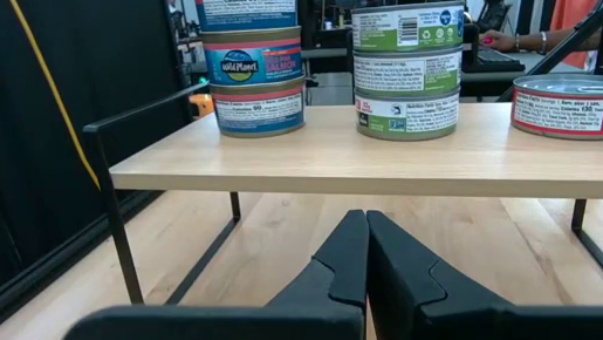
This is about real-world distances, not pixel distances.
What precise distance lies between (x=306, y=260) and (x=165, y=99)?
21.6cm

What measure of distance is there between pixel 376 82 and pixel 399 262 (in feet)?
0.763

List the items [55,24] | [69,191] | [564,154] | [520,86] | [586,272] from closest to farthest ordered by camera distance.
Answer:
1. [564,154]
2. [520,86]
3. [586,272]
4. [55,24]
5. [69,191]

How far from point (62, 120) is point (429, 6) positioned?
1764 millimetres

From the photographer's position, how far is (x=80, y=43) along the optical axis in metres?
1.608

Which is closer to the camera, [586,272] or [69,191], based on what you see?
[586,272]

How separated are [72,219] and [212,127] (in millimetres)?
1703

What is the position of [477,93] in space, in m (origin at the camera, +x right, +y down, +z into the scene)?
(0.516, -0.225, 1.076)

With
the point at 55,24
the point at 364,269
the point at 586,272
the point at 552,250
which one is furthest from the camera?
the point at 55,24

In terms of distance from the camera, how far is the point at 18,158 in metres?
1.589

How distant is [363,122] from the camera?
31.1 cm

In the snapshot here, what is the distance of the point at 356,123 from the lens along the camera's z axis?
0.356 metres

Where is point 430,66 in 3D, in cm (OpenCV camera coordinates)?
(9.5, -7.6, 27.3)

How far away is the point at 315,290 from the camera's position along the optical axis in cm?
6.4

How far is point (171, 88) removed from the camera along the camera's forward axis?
1.898m

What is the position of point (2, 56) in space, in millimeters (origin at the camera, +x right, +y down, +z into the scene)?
(-1107, -421, 1479)

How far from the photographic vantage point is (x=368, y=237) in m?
0.087

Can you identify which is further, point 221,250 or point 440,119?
point 221,250

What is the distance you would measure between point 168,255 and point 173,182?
20.8 centimetres

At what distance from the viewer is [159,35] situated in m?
1.800

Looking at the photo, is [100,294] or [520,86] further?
[100,294]

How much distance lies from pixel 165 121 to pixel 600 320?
2.005 meters

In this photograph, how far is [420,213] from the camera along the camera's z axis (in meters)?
0.480
